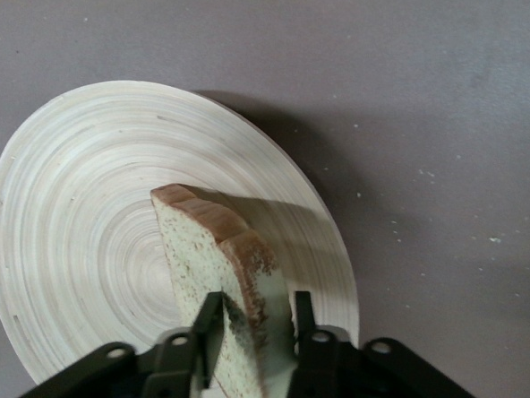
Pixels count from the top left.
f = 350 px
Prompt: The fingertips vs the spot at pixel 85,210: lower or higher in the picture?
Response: Lower.

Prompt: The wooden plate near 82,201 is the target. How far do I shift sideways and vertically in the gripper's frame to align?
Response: Left: 5.5 inches and up: 1.4 inches.

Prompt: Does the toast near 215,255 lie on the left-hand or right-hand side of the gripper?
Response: Left.

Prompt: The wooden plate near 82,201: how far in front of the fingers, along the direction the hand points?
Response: 4.2 inches.

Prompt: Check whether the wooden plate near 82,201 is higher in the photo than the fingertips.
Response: Yes.

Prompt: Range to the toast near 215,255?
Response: 5.9 inches.

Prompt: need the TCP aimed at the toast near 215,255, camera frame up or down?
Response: Up.

